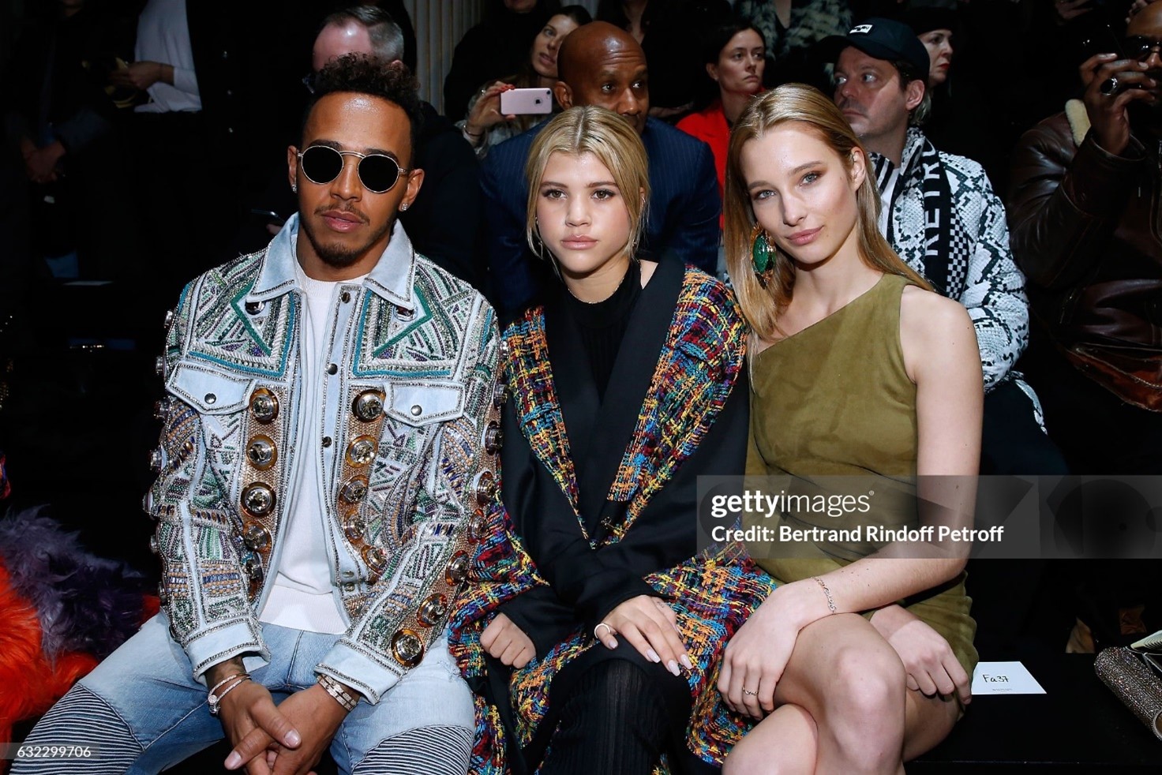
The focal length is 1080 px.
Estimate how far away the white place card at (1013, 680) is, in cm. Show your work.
Endpoints: (970, 691), (1044, 690)
True size ≈ 19.4 cm
Size in the image = √((1044 − 970)² + (691 − 690)²) = 74 px
Distance from the camera = focal length × true size ÷ size in the image = 1080 × 19.4 ÷ 74 = 283.1 cm
